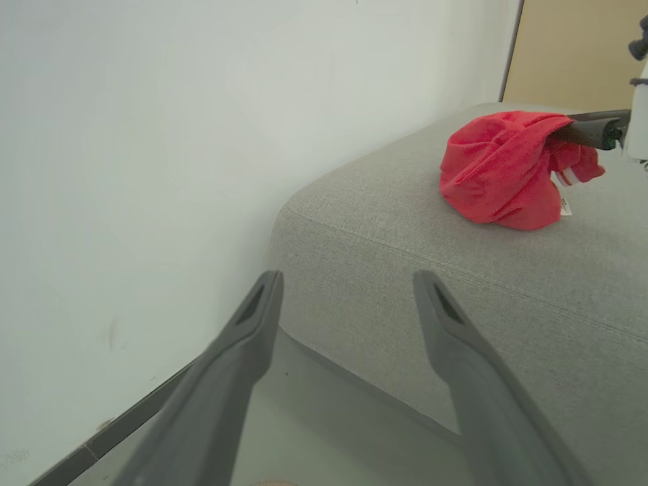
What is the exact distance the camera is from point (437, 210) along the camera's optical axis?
385mm

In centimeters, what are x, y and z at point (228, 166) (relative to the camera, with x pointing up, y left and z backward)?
(11.7, 14.3, -51.6)

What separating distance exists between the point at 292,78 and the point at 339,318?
1.288 ft

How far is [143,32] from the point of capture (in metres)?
0.366

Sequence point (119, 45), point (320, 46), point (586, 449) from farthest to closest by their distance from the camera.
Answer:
point (320, 46)
point (119, 45)
point (586, 449)

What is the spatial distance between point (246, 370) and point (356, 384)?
1.837 feet

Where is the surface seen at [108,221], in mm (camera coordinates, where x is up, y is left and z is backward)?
(26, 258, -414)

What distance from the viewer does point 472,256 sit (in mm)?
330

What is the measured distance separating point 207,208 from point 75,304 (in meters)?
0.203

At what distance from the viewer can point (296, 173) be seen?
636mm

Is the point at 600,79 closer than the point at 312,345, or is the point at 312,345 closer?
the point at 312,345

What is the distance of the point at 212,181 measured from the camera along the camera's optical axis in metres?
0.504

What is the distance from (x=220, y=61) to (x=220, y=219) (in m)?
0.229

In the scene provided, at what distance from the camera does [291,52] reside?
524 mm

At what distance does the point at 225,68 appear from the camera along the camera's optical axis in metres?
0.454

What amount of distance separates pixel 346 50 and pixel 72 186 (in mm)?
501

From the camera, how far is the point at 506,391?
0.059 metres

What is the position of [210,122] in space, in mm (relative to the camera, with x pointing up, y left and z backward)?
(167, 156, -466)

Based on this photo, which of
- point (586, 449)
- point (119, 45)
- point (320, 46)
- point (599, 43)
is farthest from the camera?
point (599, 43)

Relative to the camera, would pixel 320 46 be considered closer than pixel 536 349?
No

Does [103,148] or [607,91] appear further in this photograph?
[607,91]

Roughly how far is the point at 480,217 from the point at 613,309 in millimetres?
144

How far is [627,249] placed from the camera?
0.981ft
